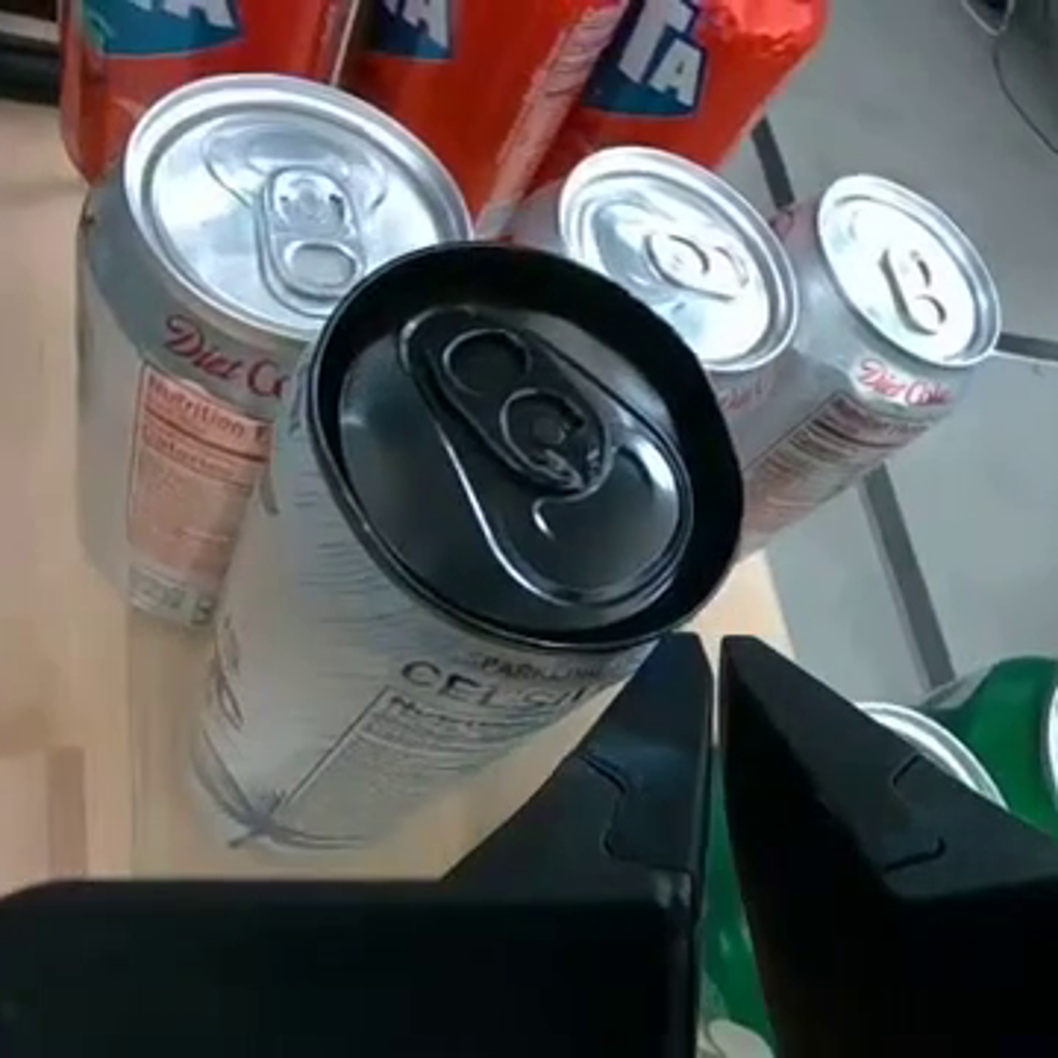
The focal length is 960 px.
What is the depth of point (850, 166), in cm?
223.4
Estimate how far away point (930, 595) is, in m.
1.75
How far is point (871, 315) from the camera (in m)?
0.21
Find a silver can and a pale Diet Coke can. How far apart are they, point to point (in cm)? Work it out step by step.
Silver can: pixel (277, 189), depth ~ 15.0 cm
Pale Diet Coke can: pixel (642, 218), depth ~ 18.8 cm
Difference across the image ~ 5.8 cm
Depth difference = 18.8 - 15.0 = 3.8 cm
Straight-line distance = sqrt(difference across the image**2 + depth difference**2) = sqrt(5.8**2 + 3.8**2) = 6.9 cm
